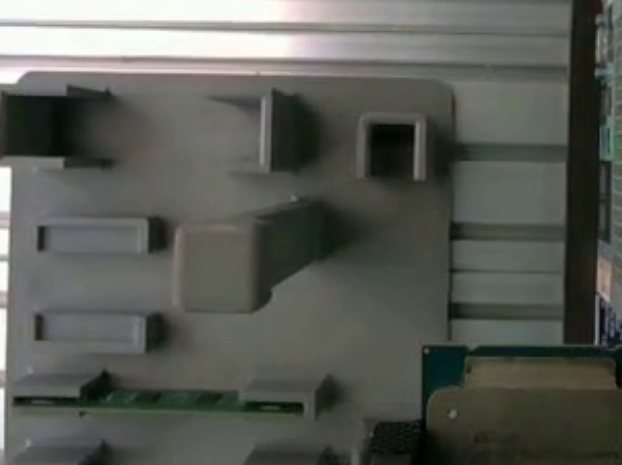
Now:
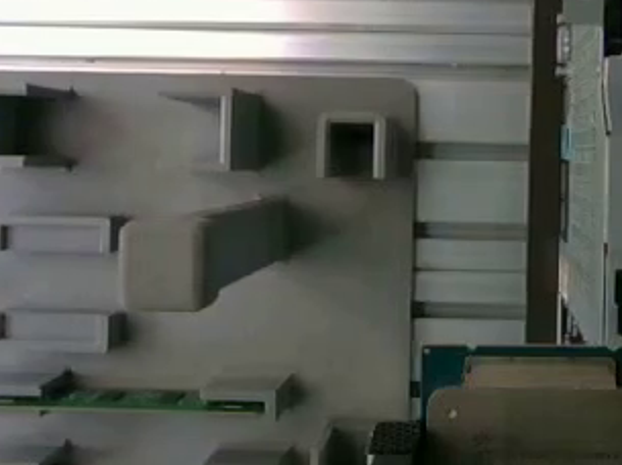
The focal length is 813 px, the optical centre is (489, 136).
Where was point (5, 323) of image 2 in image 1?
[42, 324]
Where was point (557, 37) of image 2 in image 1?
[596, 38]
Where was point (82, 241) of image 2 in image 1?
[119, 242]
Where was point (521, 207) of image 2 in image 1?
[557, 208]
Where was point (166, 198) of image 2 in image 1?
[202, 199]
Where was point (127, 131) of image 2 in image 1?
[163, 132]
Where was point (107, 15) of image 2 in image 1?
[142, 15]
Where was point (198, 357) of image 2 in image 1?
[235, 358]
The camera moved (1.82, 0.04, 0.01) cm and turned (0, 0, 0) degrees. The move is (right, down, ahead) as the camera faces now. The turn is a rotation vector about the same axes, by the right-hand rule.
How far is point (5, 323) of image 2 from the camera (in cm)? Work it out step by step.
In image 1: (42, 324)
Lens distortion: too large to triangulate
Estimated depth ≈ 38.9 cm
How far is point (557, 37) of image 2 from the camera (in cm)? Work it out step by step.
In image 1: (596, 38)
Lens distortion: small
Without the rotation = (596, 38) rotated by (0, 0, 0) degrees = (596, 38)
Parallax in x = 596 − 557 = 39 px
Pixels from centre = 596 − 489 = 107 px
Depth = (focal length × move right − pixels from centre × move ahead) ÷ parallax = (813 × 1.82 − 107 × 0.01) ÷ 39 = (1479.66 − 1.07) ÷ 39 = 1478.59 ÷ 39 = 37.9 cm
